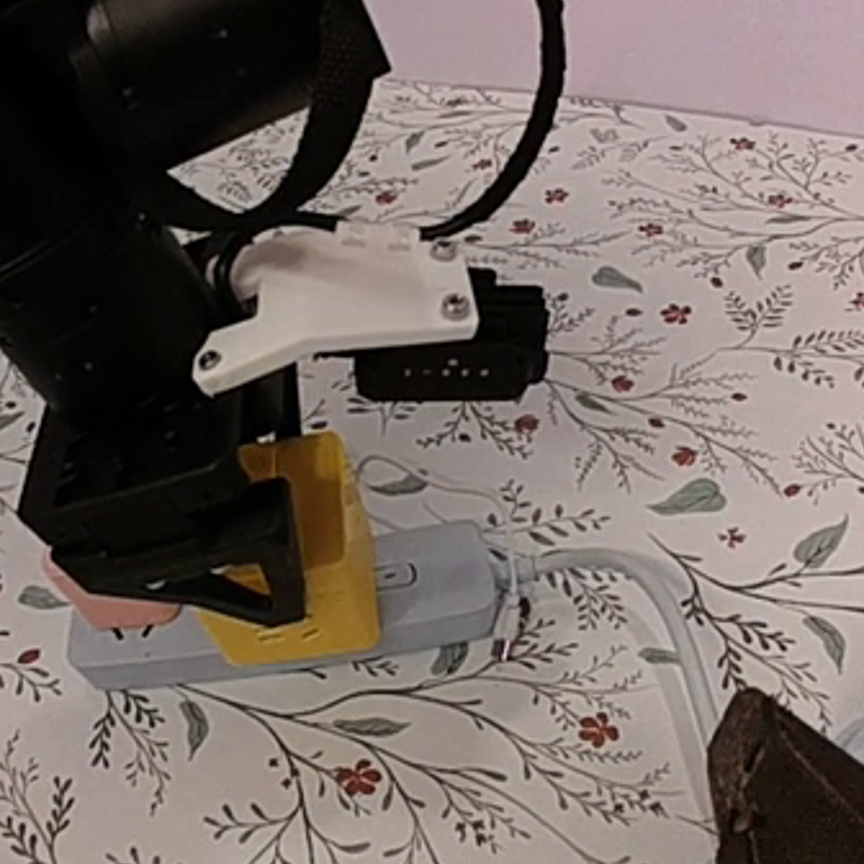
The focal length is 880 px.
Input: What is the remaining forward travel for the fingers to reach the grey power strip @ (435,577)? No need to be exact.
Output: Approximately 19 cm.
Input: Can you confirm the grey power strip @ (435,577) lies to the right of the end effector?
Output: yes
